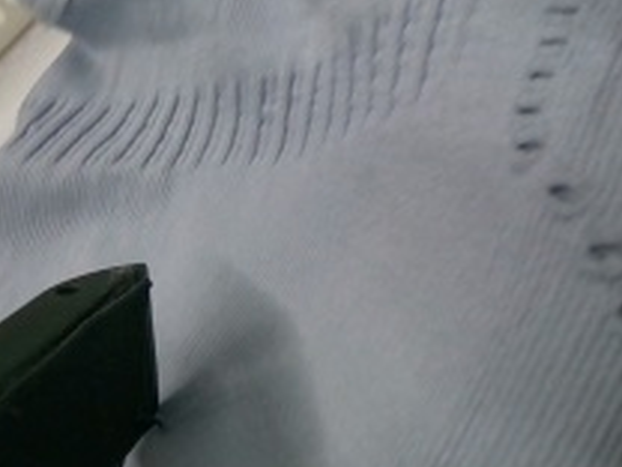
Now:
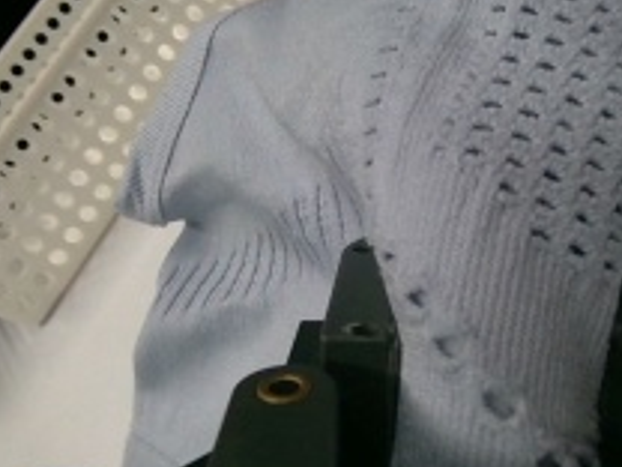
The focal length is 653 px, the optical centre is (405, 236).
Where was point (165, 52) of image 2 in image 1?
out of view
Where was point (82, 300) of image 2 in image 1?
out of view
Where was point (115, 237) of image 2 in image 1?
out of view
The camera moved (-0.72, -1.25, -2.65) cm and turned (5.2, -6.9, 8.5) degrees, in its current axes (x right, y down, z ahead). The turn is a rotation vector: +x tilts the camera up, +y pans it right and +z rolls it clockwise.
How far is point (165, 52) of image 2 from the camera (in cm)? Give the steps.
Match in image 1: out of view, so can't triangulate
Depth by eye: about 36.6 cm
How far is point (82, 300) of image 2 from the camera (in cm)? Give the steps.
Match in image 1: out of view, so can't triangulate
Depth by eye: about 34.3 cm
